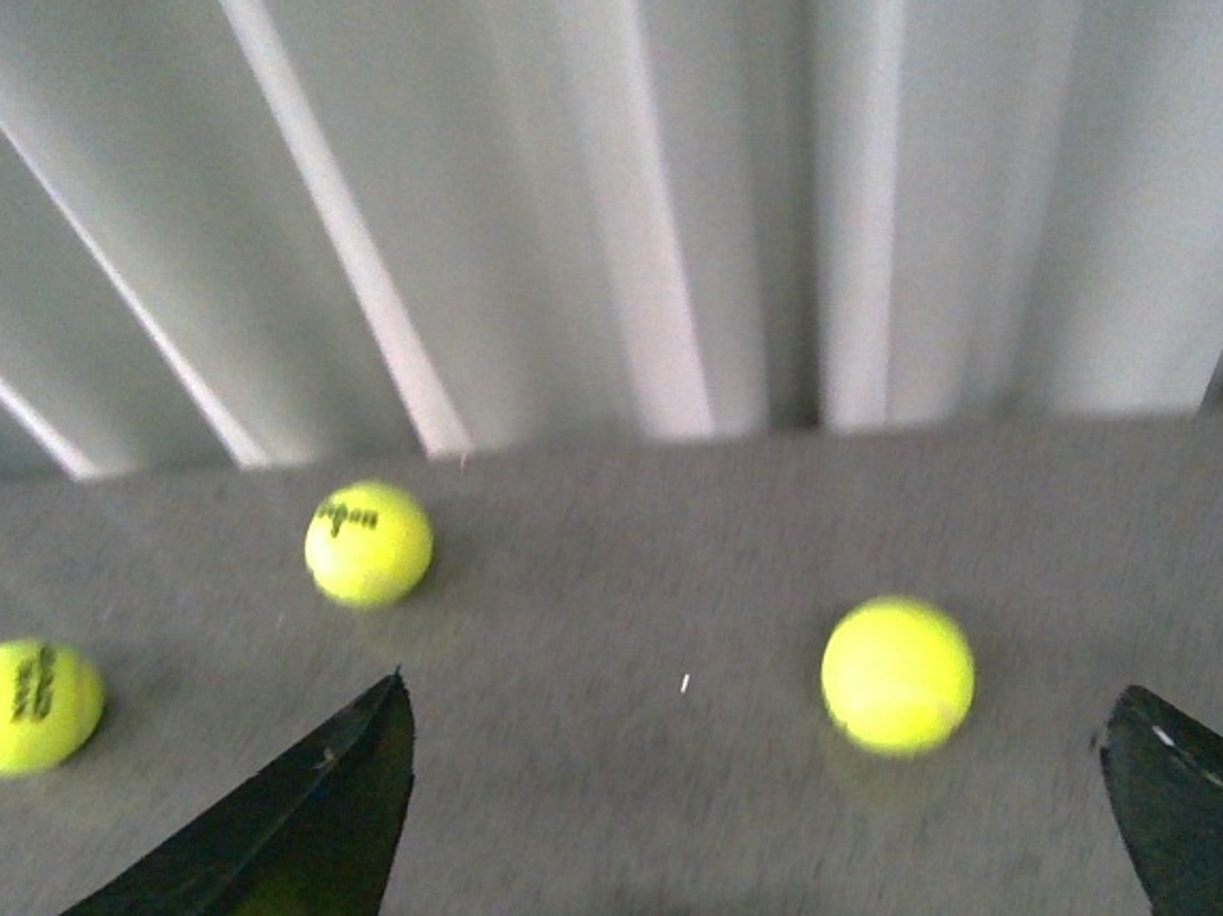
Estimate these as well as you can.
would the yellow tennis ball located at [899, 662] be more than 3.6 cm across
(Y/N)
Y.

Tell me the distance from the camera to the yellow tennis ball located at [899, 662].
36.3 cm.

